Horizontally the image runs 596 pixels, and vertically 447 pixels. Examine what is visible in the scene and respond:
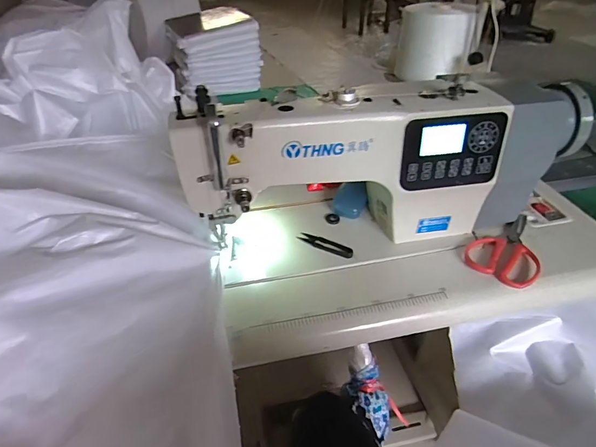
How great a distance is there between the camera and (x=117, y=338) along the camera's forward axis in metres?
0.467

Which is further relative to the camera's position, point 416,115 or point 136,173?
point 136,173

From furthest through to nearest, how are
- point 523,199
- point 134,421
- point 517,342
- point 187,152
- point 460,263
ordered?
1. point 517,342
2. point 523,199
3. point 460,263
4. point 187,152
5. point 134,421

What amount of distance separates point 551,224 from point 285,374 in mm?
812

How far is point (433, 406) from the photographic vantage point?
1138 mm

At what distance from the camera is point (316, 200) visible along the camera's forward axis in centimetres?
75.1

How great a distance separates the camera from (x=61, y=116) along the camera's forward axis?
3.697 feet

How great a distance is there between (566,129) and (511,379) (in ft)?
1.537

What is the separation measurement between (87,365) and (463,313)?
1.609 feet

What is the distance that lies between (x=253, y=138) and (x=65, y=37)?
42.19 inches

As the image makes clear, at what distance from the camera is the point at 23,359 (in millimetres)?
419

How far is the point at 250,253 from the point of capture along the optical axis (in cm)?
71.1

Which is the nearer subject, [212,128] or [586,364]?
[212,128]

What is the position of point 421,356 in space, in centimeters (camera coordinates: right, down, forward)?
(37.1, 40.0, 119.4)

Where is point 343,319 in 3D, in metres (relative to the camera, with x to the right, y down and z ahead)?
(0.062, 0.131, 0.543)

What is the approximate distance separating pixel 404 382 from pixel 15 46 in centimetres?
160.3

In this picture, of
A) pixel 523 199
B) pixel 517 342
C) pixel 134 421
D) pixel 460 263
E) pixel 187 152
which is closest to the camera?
pixel 134 421

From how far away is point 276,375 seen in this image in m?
1.175

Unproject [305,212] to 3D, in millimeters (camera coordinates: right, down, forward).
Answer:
(13, -20, 722)

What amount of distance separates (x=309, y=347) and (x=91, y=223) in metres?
0.355

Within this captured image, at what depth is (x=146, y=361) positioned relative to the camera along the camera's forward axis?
462 millimetres

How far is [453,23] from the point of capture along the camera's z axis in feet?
2.783

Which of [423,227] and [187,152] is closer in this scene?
[187,152]
